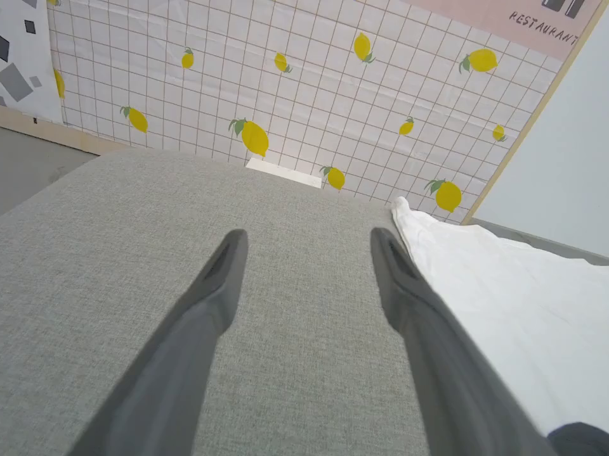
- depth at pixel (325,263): 0.288 m
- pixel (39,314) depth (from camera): 0.184 m
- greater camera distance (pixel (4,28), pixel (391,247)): pixel (4,28)
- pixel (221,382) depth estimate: 0.180 m
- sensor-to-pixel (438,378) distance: 0.077 m
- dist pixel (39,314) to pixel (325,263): 0.211 m
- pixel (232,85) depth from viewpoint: 0.807 m
